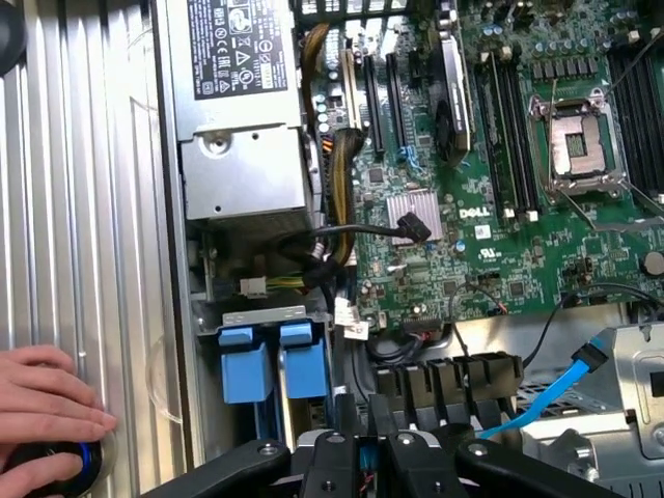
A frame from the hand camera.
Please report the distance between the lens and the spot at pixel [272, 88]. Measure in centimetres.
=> ~21.6 cm
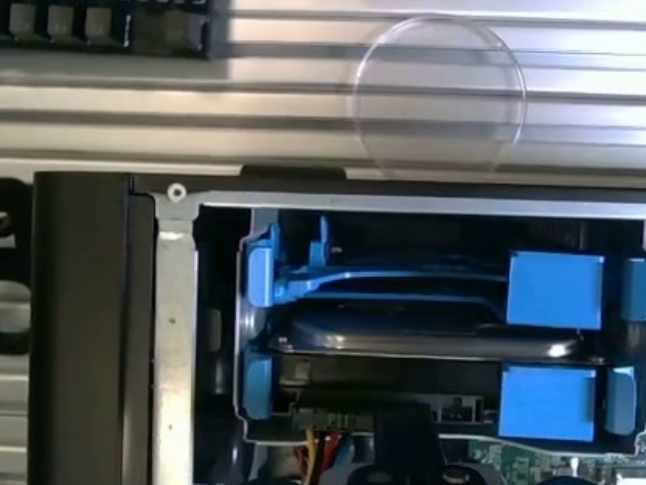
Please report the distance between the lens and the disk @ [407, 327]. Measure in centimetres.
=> ~18.3 cm
